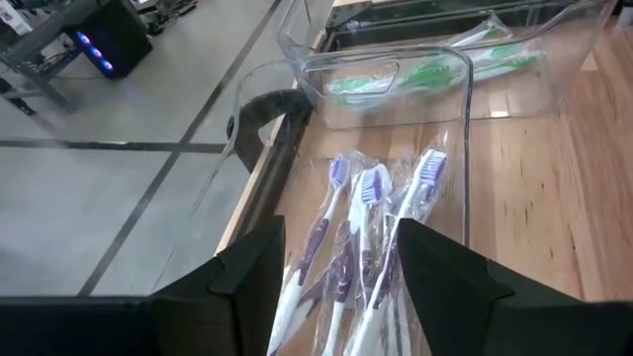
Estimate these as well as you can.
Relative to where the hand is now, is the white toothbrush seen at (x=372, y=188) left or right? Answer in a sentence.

For alignment with the white toothbrush seen at (x=372, y=188), the direction of travel is right.

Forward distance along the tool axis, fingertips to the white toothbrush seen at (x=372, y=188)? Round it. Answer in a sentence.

Counting only the direction the gripper points, the white toothbrush seen at (x=372, y=188) is ahead of the jaw tips by 0.14 m.

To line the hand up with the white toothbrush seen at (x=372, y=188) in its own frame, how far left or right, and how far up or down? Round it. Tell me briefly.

Go 0.03 m right and 0.04 m down.

